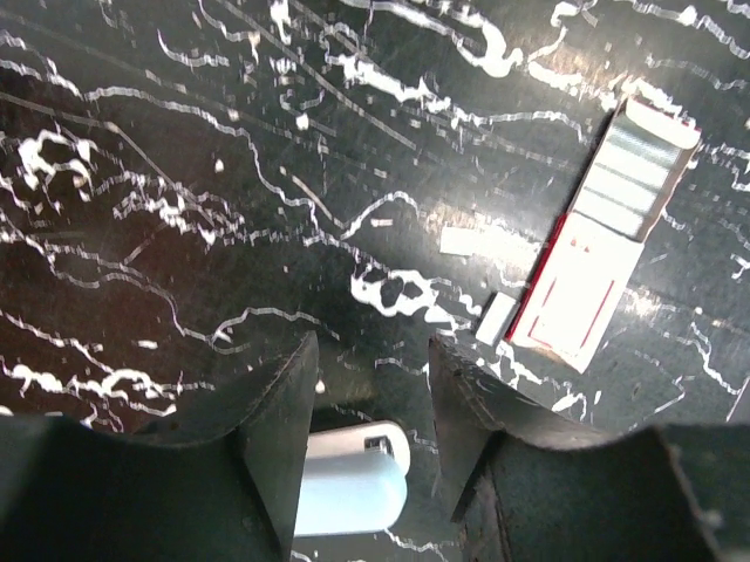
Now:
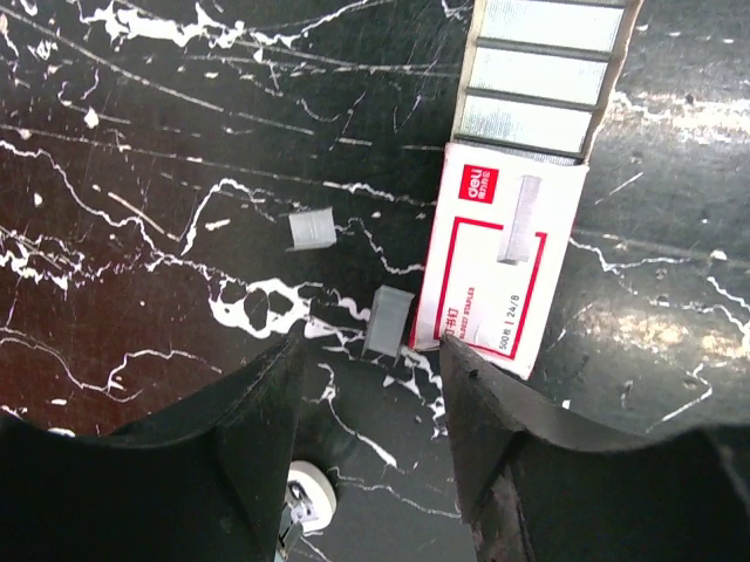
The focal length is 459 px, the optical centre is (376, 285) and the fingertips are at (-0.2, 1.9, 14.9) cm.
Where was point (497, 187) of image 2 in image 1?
[590, 246]
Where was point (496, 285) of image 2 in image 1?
[576, 307]
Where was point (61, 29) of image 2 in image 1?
[305, 57]
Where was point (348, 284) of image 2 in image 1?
[470, 285]
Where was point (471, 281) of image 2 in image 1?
[561, 302]
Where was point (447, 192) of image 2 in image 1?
[561, 242]
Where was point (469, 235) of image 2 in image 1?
[567, 272]
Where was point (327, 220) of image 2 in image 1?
[470, 238]
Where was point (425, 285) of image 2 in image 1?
[531, 299]
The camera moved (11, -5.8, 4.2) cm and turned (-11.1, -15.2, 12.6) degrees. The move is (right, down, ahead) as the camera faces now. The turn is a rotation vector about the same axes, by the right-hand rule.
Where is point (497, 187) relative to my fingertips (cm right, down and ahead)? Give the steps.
Match in image 1: (590, 246)
Lens distortion: small
Without the rotation = (590, 246) rotated by (11.1, 15.2, -12.6) degrees = (751, 64)
Shift in x = 751 - 497 = 254 px
Pixels from centre = 751 - 376 = 375 px
Depth = (focal length · move right - pixels from centre · move ahead) / shift = (459 · 11 - 375 · 4.2) / 254 = (5049 - 1575) / 254 = 3474 / 254 = 13.7 cm
Right of the camera = (x - centre x) · depth / focal length = (497 - 376) · 13.7 / 459 = 3.6 cm
Down from the camera = (y - centre y) · depth / focal length = (187 - 285) · 13.7 / 459 = -2.9 cm
From the fingertips = (right, down, depth) - fingertips = (3.6, -2.9, 13.7) - (-0.2, 1.9, 14.9) = (3.8, -4.8, -1.2) cm
Would the fingertips close on that exact spot? no
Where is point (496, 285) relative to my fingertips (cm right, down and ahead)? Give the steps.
Match in image 1: (576, 307)
Lens distortion: small
Without the rotation = (576, 307) rotated by (11.1, 15.2, -12.6) degrees = (739, 145)
Shift in x = 739 - 496 = 243 px
Pixels from centre = 739 - 376 = 363 px
Depth = (focal length · move right - pixels from centre · move ahead) / shift = (459 · 11 - 363 · 4.2) / 243 = (5049 - 1524.6) / 243 = 3524.4 / 243 = 14.5 cm
Right of the camera = (x - centre x) · depth / focal length = (496 - 376) · 14.5 / 459 = 3.8 cm
Down from the camera = (y - centre y) · depth / focal length = (285 - 285) · 14.5 / 459 = 0.0 cm
From the fingertips = (right, down, depth) - fingertips = (3.8, 0.0, 14.5) - (-0.2, 1.9, 14.9) = (4.0, -1.9, -0.4) cm
Would the fingertips close on that exact spot? maybe
